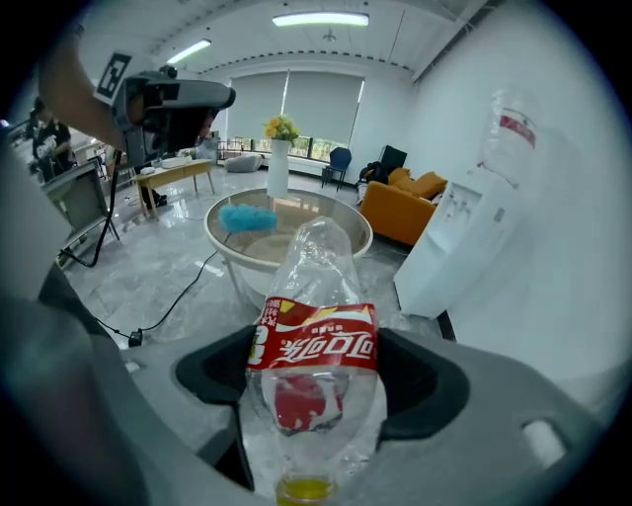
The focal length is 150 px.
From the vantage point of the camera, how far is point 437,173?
3.837 feet

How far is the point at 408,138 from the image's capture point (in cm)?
218.3

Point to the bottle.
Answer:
[316,342]

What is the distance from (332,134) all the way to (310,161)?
0.85 metres

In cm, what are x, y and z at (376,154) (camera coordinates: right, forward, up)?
(135.3, 291.5, 224.1)

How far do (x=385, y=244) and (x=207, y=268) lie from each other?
155.7 centimetres

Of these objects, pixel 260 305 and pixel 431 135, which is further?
pixel 431 135

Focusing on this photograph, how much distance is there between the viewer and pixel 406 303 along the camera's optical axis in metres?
0.78

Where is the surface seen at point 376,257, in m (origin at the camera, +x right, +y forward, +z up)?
(0.517, 1.248, -0.043)

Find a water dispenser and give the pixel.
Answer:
[464, 236]

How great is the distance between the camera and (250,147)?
3554mm

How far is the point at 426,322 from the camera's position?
2.571 ft

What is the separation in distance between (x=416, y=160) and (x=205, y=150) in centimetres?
495.0

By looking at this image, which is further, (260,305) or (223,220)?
(260,305)

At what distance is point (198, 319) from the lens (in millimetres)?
564

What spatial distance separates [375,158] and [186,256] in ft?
12.47

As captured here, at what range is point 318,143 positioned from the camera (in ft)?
10.67

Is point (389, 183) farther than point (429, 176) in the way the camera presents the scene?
Yes

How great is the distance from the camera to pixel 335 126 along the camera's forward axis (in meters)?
2.84
